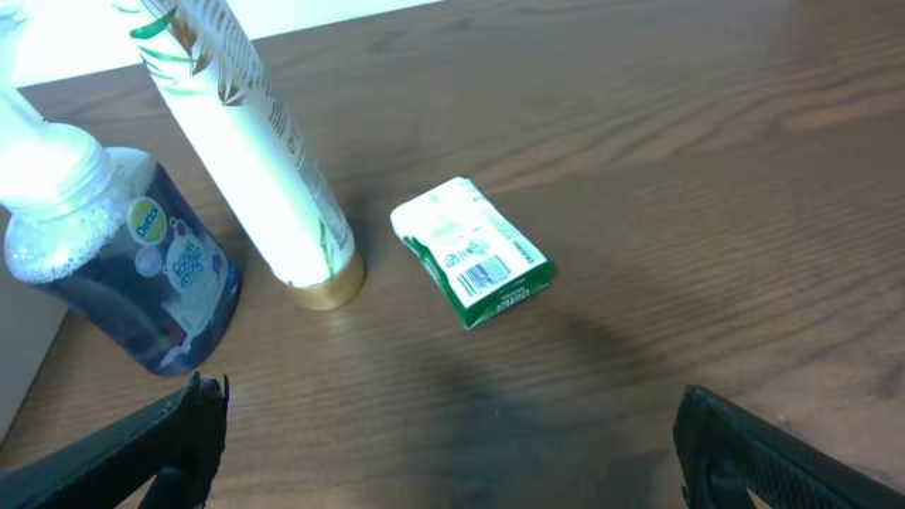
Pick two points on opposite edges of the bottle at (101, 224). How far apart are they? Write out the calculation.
True size ≈ 7.5 cm
Edges: (54, 293), (149, 157)
Apparent size = √((149 − 54)² + (293 − 157)²) = 166 px
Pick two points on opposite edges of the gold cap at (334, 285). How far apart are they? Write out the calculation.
True size ≈ 4.1 cm
Edges: (300, 305), (363, 269)
Apparent size = √((363 − 300)² + (305 − 269)²) = 73 px
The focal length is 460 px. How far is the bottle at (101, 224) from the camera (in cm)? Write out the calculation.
Depth = focal length × true size / apparent size = 460 × 7.5 / 166 = 20.8 cm
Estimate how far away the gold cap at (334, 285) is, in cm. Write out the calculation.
Depth = focal length × true size / apparent size = 460 × 4.1 / 73 = 25.8 cm
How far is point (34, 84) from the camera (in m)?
0.548
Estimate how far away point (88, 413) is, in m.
0.245
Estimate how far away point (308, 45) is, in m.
0.512
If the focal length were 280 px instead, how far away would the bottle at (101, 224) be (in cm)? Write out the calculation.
Depth = focal length × true size / apparent size = 280 × 7.5 / 166 = 12.7 cm
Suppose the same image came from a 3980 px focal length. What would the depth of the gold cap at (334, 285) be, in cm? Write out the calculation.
Depth = focal length × true size / apparent size = 3980 × 4.1 / 73 = 223.5 cm
